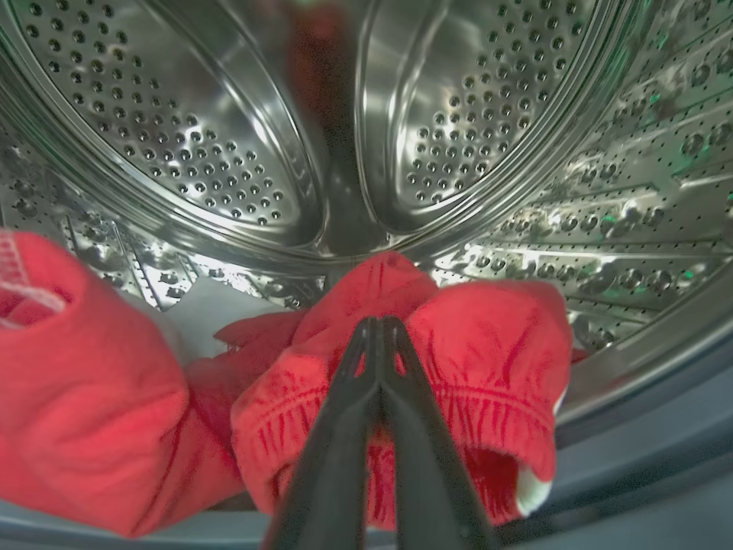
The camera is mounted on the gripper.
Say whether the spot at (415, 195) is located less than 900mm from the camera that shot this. yes
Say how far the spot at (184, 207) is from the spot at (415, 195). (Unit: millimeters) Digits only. 217
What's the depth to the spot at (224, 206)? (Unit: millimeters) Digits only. 361
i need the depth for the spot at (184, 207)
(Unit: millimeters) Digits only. 355
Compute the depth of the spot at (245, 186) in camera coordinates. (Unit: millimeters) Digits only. 355
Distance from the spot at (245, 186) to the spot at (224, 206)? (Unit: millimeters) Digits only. 28
